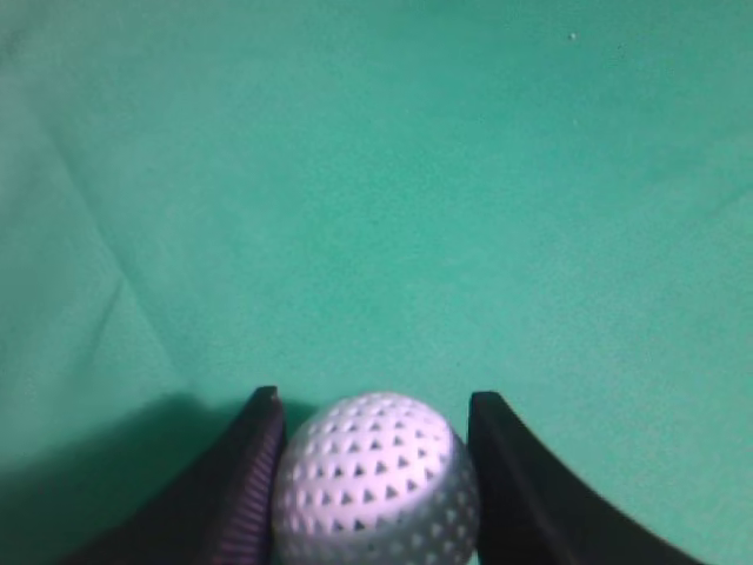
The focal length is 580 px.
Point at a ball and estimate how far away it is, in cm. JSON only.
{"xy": [374, 483], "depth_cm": 9.2}
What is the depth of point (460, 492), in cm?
9.5
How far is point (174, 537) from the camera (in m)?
0.068
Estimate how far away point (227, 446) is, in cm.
9.1
